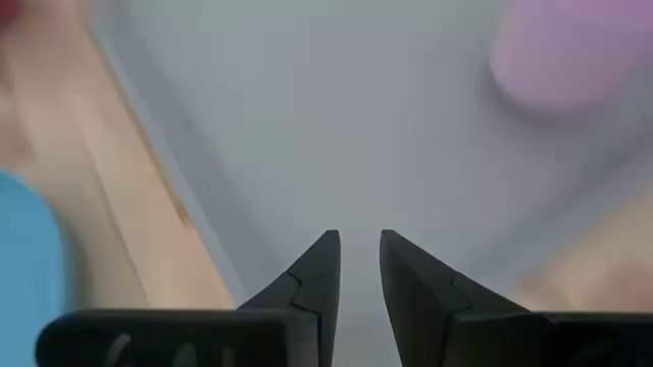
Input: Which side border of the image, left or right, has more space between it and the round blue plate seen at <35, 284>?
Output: right
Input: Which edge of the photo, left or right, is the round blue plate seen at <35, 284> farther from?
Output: right
